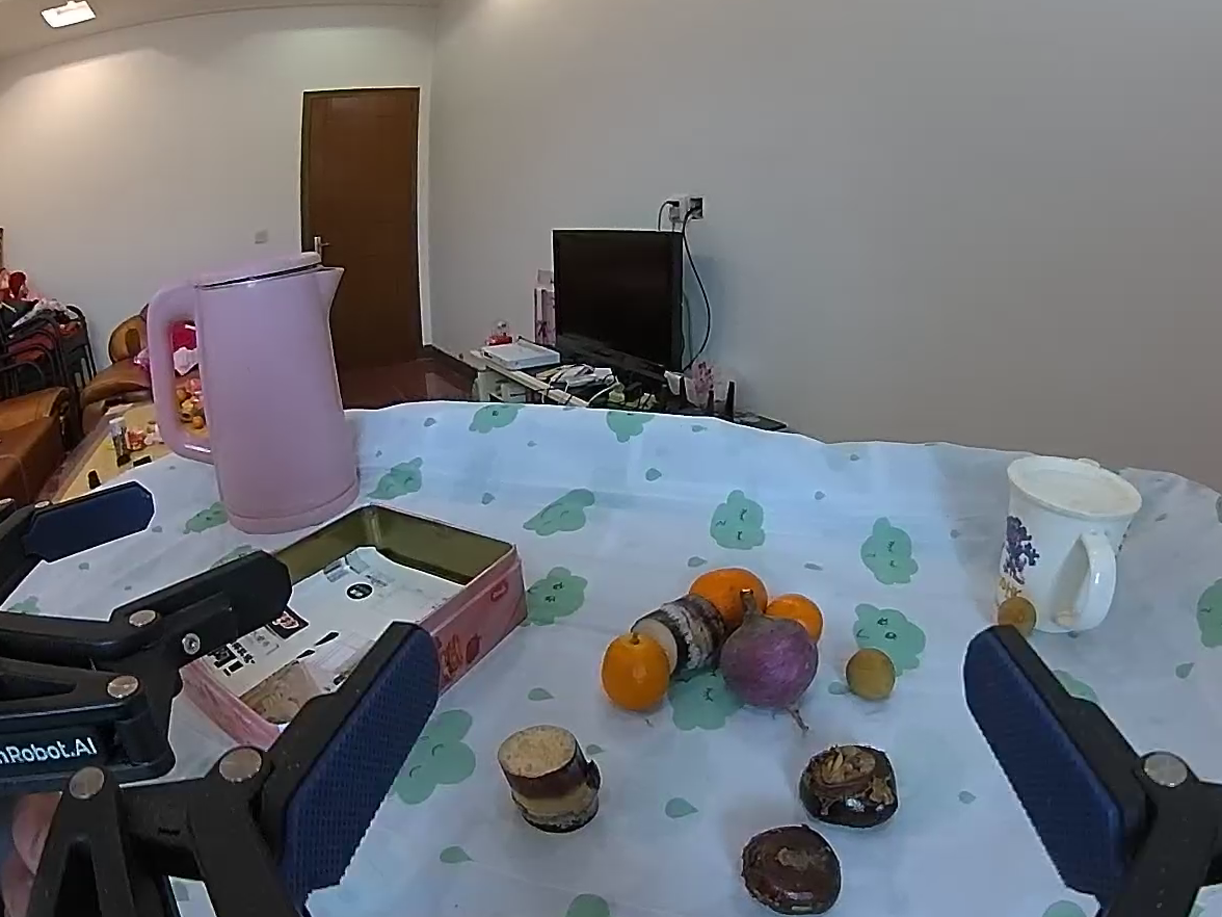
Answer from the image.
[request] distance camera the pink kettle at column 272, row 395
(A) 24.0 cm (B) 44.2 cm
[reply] B
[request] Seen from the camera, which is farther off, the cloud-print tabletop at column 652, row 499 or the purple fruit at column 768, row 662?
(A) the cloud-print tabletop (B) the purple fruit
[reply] A
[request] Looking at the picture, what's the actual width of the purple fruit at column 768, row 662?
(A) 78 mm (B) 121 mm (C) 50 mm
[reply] C
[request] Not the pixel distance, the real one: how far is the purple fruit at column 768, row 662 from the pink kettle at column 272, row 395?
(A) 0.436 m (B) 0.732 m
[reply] A
